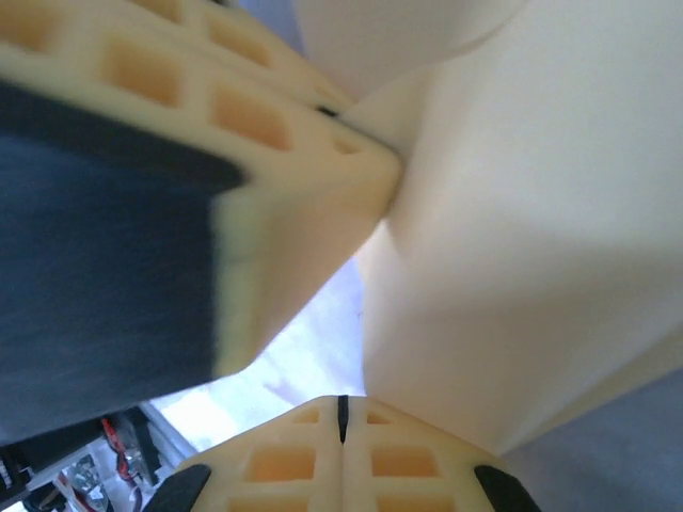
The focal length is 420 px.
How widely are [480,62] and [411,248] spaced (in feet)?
0.10

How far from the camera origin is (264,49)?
0.209ft

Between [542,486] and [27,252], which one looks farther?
[542,486]

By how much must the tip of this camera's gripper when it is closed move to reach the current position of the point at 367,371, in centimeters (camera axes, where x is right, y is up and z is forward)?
(0.5, 1.0, 0.4)

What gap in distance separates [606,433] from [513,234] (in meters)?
0.03

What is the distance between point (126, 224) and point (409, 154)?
4.9 centimetres

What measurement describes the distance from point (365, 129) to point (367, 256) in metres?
0.03

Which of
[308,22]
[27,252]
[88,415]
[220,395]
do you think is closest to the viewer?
[27,252]

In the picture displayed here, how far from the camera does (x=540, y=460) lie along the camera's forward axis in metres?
0.07

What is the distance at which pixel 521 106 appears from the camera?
55 mm

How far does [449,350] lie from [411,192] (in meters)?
0.03

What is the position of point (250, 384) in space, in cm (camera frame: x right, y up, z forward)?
(-3.2, -4.4, 14.7)

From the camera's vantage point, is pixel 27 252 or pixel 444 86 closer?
pixel 27 252

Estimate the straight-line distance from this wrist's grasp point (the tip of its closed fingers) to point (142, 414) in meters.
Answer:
0.26

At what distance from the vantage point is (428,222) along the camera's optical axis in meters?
0.07

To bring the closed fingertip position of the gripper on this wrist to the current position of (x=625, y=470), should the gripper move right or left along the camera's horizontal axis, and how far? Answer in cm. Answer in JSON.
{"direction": "right", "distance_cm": 4.2}

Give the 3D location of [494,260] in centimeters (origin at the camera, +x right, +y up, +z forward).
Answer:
(2.4, 0.0, 6.5)

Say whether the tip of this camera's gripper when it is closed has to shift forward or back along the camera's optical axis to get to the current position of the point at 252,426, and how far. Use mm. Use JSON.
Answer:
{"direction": "forward", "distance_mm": 66}

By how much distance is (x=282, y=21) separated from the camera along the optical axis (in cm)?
7.9

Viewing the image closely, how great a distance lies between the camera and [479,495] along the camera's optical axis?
5.6 centimetres

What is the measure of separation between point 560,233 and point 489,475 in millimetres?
36

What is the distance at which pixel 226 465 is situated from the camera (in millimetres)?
64

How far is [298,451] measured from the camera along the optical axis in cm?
7.0

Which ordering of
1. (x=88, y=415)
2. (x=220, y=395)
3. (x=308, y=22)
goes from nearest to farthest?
1. (x=88, y=415)
2. (x=308, y=22)
3. (x=220, y=395)

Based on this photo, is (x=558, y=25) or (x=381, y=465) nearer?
(x=558, y=25)

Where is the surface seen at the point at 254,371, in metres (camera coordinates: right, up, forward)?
(-0.029, -0.037, 0.141)

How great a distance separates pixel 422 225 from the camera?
0.07 metres
